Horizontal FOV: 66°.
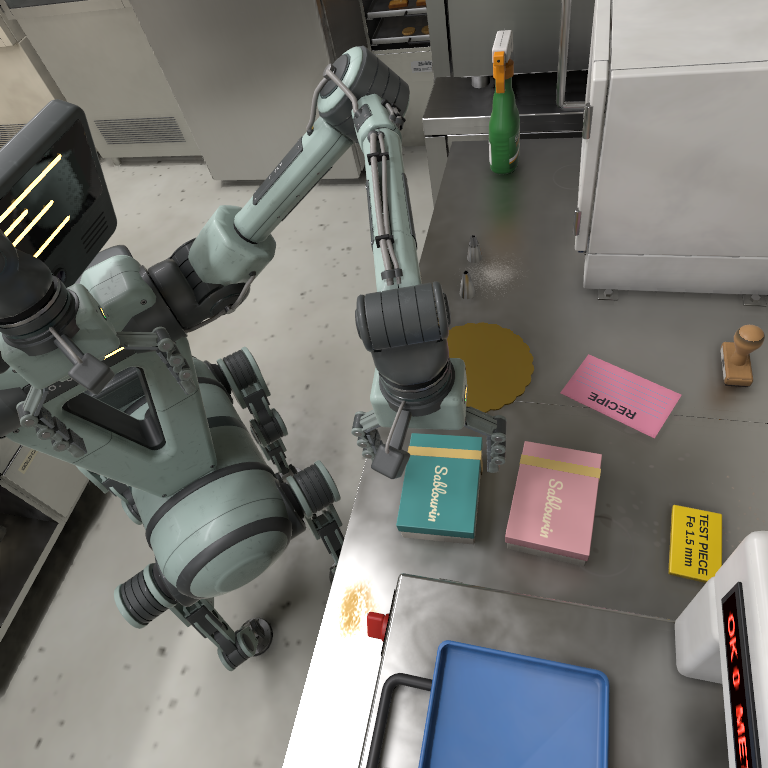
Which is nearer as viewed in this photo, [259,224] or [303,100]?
[259,224]

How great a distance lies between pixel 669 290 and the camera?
84.9cm

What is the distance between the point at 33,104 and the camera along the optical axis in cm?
286.0

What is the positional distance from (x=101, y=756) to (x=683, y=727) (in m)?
1.469

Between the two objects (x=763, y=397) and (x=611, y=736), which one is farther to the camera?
(x=763, y=397)

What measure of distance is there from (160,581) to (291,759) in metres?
0.583

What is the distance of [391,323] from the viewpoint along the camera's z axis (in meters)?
0.451

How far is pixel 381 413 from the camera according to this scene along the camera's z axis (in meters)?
0.549

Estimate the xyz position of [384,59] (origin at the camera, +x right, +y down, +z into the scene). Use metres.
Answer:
(0.002, -1.325, 2.424)

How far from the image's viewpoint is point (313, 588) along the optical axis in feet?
5.230

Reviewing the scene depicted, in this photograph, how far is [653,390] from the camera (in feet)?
2.500

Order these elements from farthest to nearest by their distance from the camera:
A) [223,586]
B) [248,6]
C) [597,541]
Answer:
1. [248,6]
2. [223,586]
3. [597,541]

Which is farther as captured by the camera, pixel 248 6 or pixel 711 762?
pixel 248 6

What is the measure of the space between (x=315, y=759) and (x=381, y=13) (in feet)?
8.118

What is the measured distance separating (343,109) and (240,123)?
2.082 metres

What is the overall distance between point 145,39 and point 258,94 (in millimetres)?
573

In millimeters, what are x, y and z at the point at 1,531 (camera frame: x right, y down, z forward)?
(-1074, 414, 1666)

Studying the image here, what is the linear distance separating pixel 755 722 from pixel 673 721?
0.200m

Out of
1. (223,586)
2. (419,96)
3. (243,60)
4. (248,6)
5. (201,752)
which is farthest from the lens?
(419,96)

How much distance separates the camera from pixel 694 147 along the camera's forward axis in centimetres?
67.3

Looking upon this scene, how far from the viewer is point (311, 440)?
1.874 metres

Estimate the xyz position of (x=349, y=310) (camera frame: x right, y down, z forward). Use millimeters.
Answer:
(-127, -270, 2180)

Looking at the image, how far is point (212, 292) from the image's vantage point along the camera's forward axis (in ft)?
2.733
